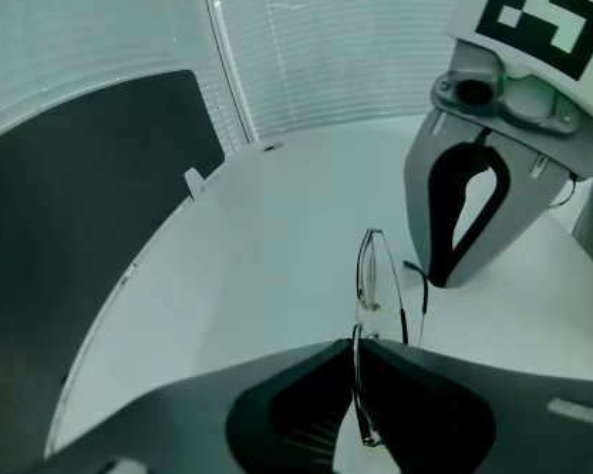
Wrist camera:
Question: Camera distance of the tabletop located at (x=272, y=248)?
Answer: approx. 26.1 cm

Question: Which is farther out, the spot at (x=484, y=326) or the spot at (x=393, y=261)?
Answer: the spot at (x=393, y=261)

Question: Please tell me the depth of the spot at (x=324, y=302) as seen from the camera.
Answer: approx. 18.2 cm

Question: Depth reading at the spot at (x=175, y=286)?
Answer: approx. 26.3 cm

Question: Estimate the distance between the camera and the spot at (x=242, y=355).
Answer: approx. 16.9 cm

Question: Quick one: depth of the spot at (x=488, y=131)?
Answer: approx. 7.9 cm

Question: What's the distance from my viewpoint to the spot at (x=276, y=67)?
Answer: approx. 59.3 cm

